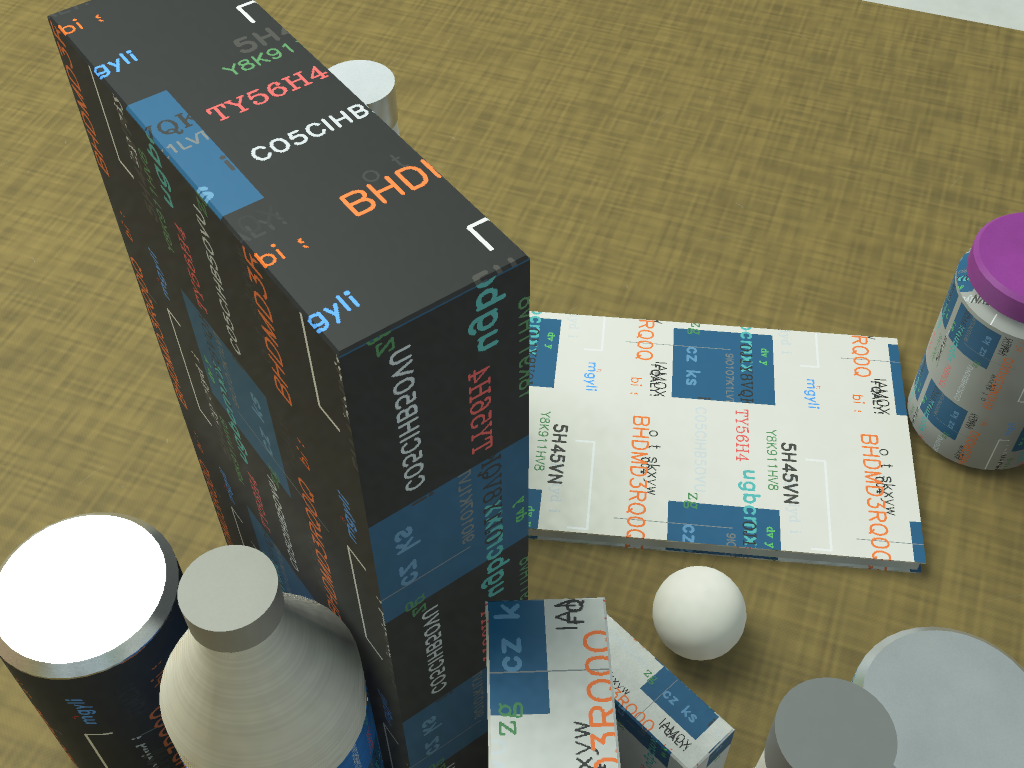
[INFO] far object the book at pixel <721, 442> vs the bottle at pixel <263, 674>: The book
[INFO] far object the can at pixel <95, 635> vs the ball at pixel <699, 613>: The ball
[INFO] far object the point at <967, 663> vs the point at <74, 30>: The point at <967, 663>
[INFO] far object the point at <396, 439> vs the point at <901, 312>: The point at <901, 312>
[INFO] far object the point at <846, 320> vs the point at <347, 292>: The point at <846, 320>
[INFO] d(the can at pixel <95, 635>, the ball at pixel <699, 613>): 254 mm
